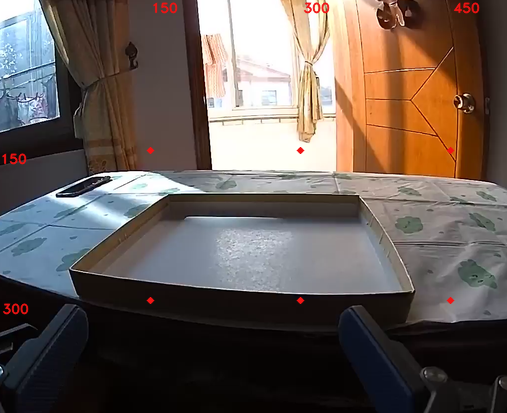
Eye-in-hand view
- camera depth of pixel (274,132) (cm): 264
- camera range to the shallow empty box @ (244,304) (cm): 20
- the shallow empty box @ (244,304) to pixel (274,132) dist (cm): 255
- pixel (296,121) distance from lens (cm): 263
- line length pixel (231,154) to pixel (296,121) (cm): 66
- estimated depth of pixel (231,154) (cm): 259
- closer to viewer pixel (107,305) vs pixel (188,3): pixel (107,305)
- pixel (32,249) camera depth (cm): 31
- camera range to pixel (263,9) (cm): 228
